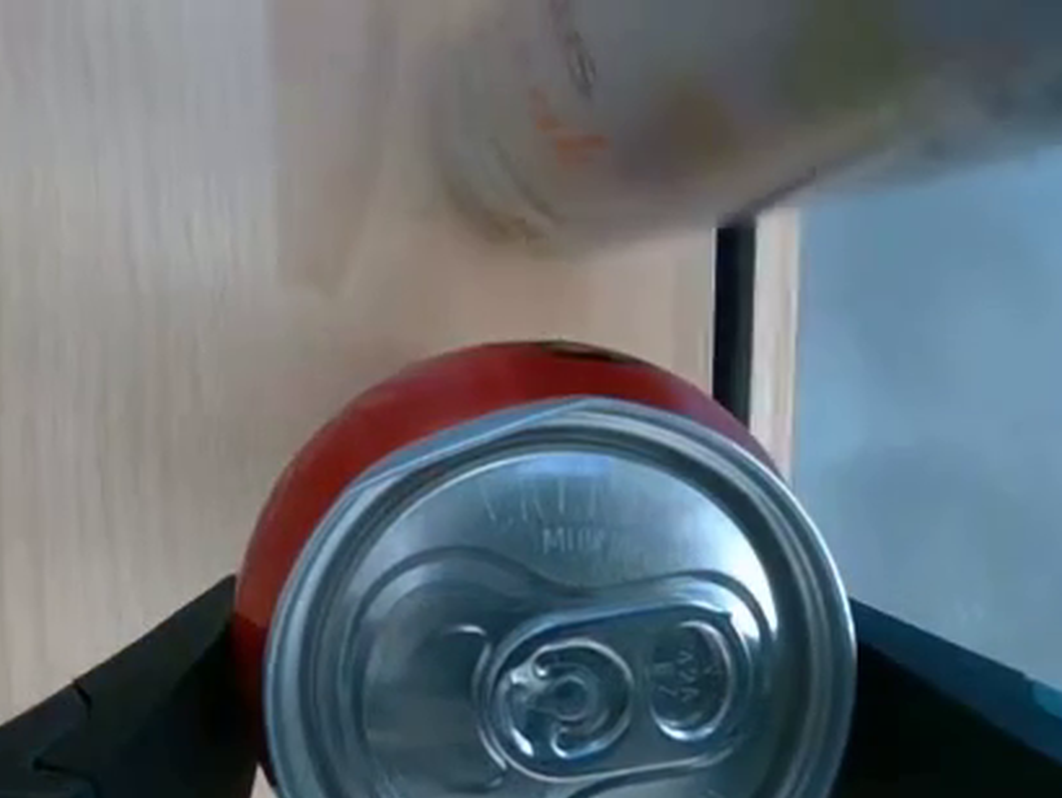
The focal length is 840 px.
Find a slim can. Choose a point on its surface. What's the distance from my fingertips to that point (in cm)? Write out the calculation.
Where the fingertips would meet: at (538, 613), depth ≈ 10.9 cm
Slim can: at (542, 617), depth ≈ 7.9 cm
Forward = object depth - fingertip depth = 7.9 - 10.9 = -3.0 cm
Right of the fingertips ≈ -0.3 cm
Down from the fingertips ≈ -0.5 cm
Distance = √(forward² + right² + down²) = √((-3.0)² + (-0.3)² + (-0.5)²) = 3.1 cm
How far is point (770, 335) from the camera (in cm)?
21.8
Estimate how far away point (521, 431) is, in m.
0.077
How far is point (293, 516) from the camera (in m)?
0.084
